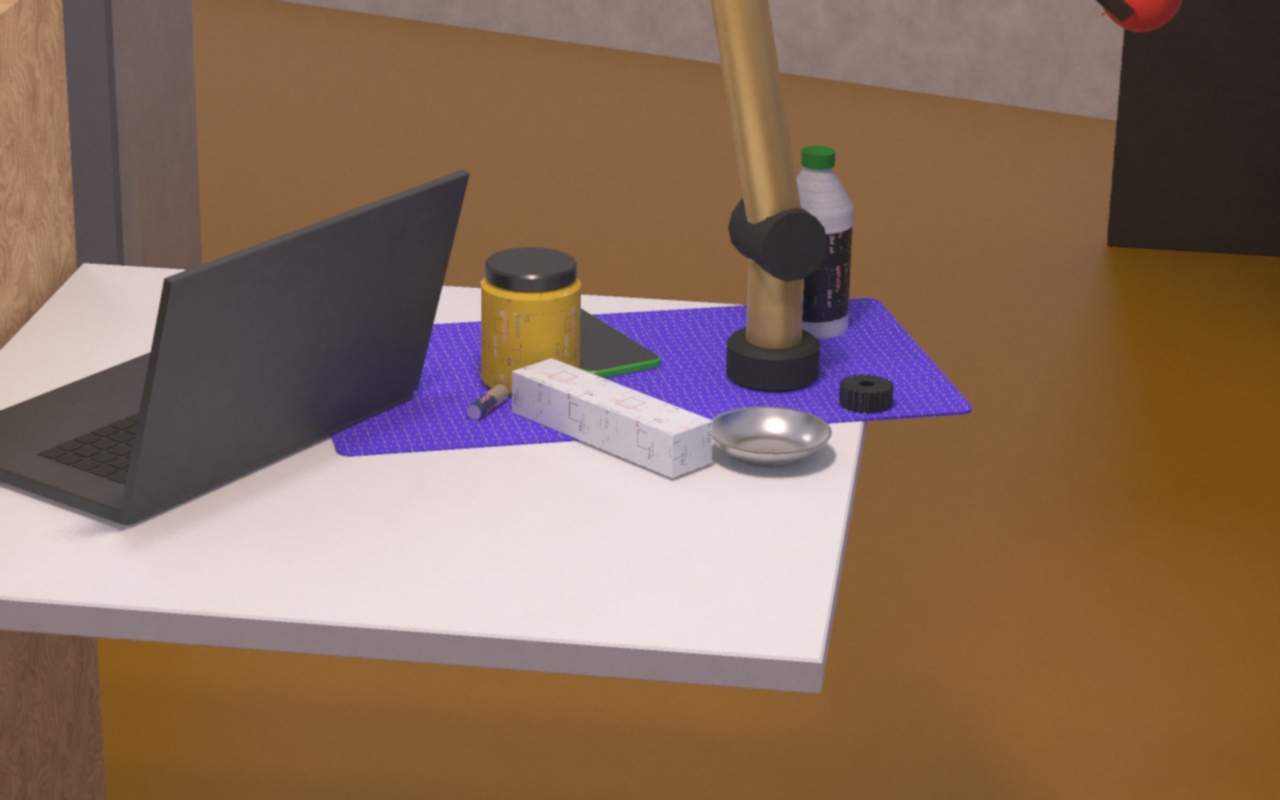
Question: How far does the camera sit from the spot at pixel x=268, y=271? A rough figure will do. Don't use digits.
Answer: Two hundred twenty-one centimetres.

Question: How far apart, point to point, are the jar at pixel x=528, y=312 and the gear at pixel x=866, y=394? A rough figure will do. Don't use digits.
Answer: Twenty-nine centimetres.

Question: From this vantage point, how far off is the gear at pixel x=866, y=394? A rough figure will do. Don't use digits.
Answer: Two hundred forty-six centimetres.

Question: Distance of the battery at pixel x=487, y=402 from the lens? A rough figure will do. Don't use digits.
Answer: Two hundred forty-four centimetres.

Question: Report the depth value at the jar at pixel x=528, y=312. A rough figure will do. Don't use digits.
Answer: Two hundred forty-five centimetres.

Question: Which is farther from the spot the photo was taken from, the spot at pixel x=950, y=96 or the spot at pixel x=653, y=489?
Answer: The spot at pixel x=950, y=96.

